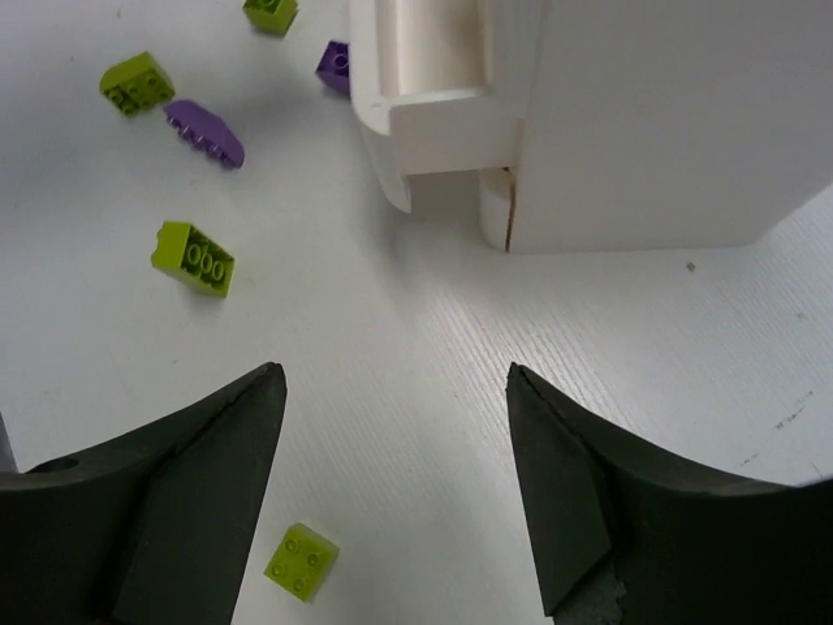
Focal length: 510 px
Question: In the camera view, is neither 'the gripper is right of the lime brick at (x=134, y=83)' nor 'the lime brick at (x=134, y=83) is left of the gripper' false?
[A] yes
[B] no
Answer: [A]

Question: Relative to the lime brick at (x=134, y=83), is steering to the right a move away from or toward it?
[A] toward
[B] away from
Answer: [B]

